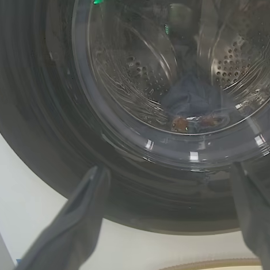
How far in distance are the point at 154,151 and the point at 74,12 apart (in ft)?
0.639

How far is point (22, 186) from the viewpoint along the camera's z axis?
1.440ft

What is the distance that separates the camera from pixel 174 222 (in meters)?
0.404

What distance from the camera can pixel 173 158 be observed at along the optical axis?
39.4 cm

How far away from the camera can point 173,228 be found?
41.0 centimetres

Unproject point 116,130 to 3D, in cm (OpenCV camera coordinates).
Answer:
(-2.3, -0.6, 37.9)

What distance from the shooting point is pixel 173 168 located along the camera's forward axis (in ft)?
1.273

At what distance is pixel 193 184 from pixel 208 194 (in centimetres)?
2.7

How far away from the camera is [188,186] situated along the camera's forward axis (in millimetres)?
389

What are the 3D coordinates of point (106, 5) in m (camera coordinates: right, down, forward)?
(-0.030, -0.141, 0.316)

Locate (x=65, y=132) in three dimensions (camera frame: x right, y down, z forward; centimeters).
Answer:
(-8.0, -0.2, 34.9)

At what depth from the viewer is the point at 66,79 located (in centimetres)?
33.9

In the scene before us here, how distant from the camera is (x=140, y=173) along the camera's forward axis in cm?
38.6

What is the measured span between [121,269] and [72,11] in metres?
0.431

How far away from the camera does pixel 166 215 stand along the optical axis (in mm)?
401
